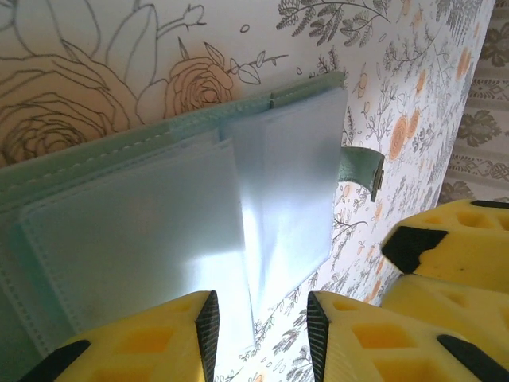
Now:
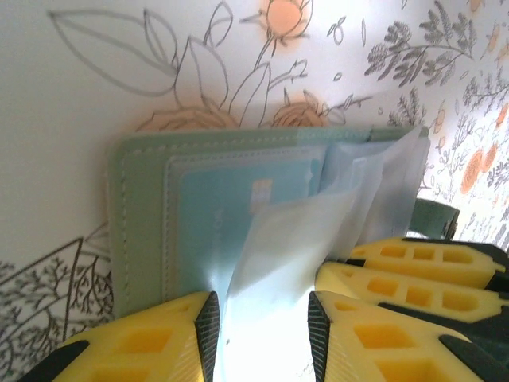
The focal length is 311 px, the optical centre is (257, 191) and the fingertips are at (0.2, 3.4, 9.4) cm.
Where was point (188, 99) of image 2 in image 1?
[42, 42]
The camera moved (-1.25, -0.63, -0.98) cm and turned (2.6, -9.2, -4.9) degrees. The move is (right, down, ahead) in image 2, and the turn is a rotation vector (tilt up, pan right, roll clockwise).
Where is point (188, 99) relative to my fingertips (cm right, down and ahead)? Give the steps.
In image 1: (42, 42)
Lens distortion: small
With the camera's turn undone = (42, 42) rotated by (-2.6, 9.2, 4.9) degrees = (123, 57)
Parallax in x = 123 - 188 = -65 px
Pixels from centre = 123 - 257 = -134 px
Depth = (focal length * move right - pixels from centre * move ahead) / parallax = (311 * (-1.25) - (-134) * (-0.98)) / (-65) = (-388.75 - 131.32) / (-65) = -520.07 / (-65) = 8.0 cm
Right of the camera = (x - centre x) * depth / focal length = (188 - 257) * 8.0 / 311 = -1.8 cm
Down from the camera = (y - centre y) * depth / focal length = (99 - 191) * 8.0 / 311 = -2.4 cm
Offset = (right, down, depth) - fingertips = (-1.8, -2.4, 8.0) - (0.2, 3.4, 9.4) = (-2.0, -5.8, -1.4) cm
If I closed now, would that point be between the fingertips? no
